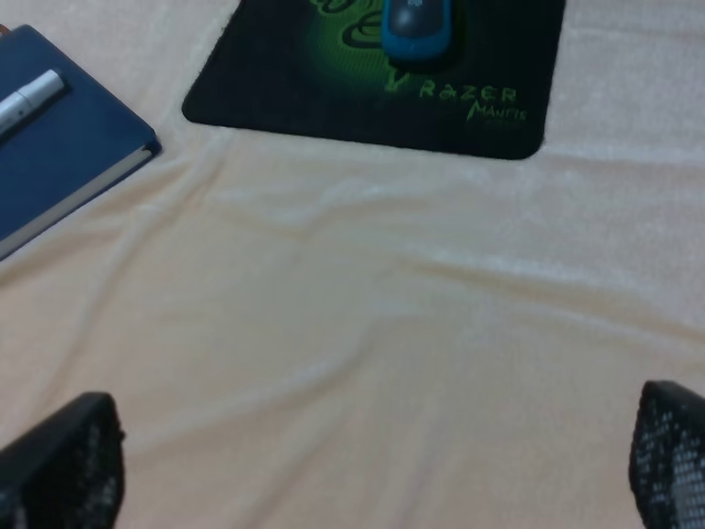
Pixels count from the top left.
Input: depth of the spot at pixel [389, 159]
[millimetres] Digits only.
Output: 479
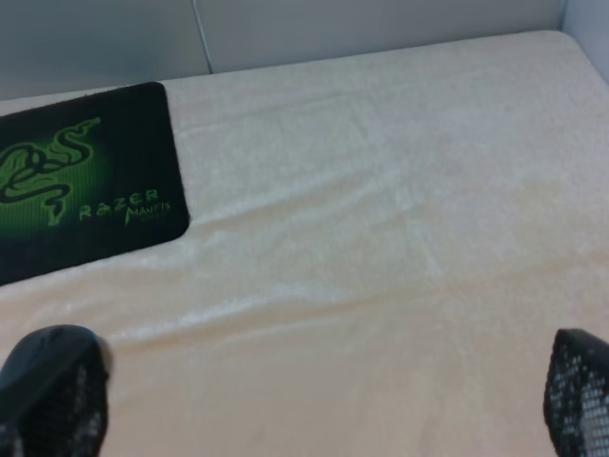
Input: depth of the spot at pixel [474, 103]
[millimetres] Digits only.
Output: 586
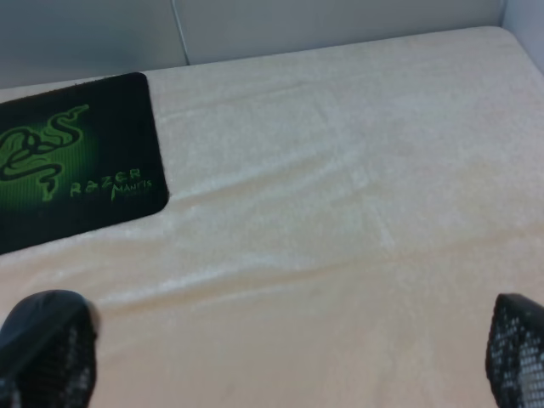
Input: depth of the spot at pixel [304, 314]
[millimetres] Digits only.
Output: 411
